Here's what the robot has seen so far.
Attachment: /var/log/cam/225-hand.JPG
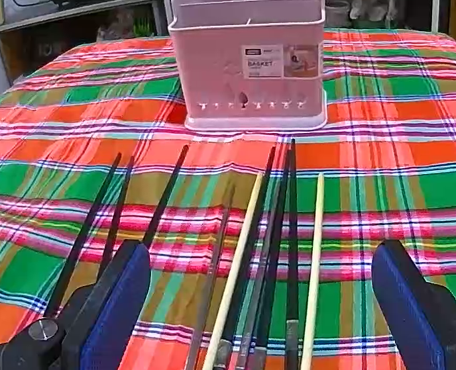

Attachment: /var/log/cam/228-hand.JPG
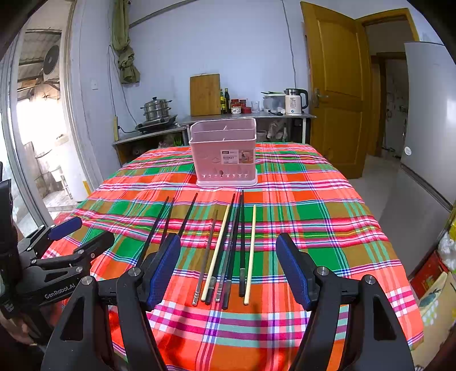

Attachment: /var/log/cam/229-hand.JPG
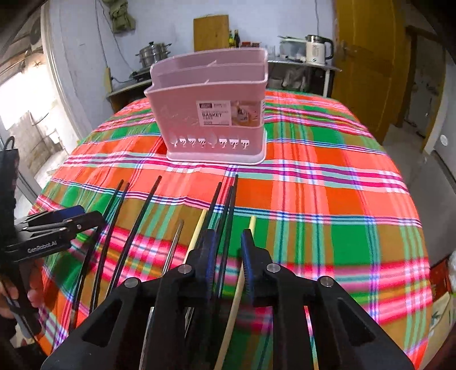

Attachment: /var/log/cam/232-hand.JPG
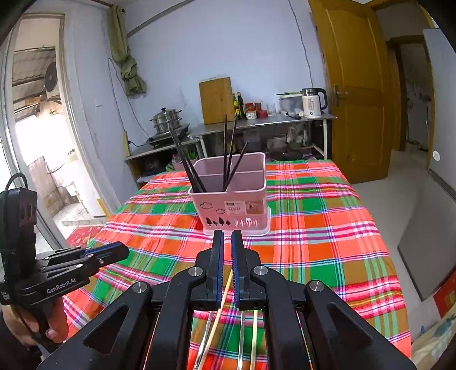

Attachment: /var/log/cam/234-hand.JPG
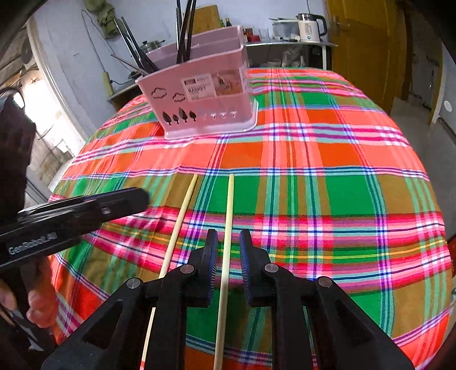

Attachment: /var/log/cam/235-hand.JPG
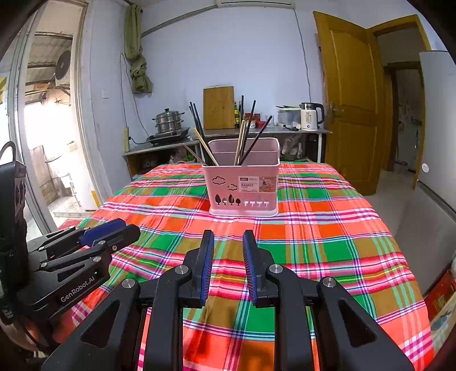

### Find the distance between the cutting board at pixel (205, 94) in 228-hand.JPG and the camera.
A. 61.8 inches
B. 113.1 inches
A

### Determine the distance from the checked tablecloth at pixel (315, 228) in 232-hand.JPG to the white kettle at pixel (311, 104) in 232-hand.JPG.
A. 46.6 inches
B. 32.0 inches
A

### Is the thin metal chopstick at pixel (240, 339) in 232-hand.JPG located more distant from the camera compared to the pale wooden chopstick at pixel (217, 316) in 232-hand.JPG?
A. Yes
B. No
B

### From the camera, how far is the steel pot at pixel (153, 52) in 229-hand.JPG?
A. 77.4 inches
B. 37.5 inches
B

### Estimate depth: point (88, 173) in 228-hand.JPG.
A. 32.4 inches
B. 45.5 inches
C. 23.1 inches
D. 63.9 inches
B

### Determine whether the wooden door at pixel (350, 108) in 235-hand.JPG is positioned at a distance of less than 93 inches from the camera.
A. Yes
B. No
A

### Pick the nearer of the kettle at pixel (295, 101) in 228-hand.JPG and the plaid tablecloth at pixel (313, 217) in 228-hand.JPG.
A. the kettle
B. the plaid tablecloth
B

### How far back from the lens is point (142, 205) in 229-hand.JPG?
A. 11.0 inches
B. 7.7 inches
B

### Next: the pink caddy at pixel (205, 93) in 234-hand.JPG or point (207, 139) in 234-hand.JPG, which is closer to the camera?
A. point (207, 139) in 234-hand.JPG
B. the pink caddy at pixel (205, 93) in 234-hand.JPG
B

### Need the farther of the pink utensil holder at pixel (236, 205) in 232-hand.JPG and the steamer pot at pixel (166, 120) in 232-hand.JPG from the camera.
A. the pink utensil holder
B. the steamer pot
B

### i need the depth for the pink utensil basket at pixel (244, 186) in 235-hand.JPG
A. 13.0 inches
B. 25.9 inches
A

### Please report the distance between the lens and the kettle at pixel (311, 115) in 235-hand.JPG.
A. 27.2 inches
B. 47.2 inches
B

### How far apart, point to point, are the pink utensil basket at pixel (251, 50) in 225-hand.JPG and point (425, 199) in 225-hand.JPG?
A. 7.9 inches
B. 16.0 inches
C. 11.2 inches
A

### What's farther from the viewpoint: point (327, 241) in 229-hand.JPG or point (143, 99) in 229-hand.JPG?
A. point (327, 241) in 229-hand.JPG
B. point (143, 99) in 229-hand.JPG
B

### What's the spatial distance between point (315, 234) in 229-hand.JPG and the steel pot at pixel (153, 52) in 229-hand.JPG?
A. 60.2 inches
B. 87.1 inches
A

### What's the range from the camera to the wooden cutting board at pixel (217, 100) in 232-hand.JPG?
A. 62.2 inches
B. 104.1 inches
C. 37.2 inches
A

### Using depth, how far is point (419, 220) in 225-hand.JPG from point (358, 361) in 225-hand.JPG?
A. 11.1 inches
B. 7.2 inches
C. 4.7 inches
C

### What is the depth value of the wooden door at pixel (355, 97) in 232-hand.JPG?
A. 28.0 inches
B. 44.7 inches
B

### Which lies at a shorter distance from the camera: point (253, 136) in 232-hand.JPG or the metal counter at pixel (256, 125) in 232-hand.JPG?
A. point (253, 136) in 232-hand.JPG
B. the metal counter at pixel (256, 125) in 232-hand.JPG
B

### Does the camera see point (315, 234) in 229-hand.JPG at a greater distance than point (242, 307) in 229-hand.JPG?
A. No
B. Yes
B

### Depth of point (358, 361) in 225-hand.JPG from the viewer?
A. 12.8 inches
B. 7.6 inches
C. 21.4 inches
B

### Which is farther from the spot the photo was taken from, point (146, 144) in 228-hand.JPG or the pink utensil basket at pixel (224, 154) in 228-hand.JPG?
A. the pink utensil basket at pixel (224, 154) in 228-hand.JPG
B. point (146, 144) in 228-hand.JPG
B

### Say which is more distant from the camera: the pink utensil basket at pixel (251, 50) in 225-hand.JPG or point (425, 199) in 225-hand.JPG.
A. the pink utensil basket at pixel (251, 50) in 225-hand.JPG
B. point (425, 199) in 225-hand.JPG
A

